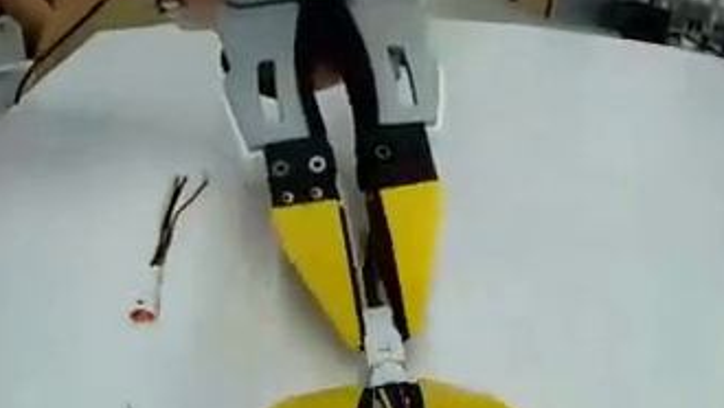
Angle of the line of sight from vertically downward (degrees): 55
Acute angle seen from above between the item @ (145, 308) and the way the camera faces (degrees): 9
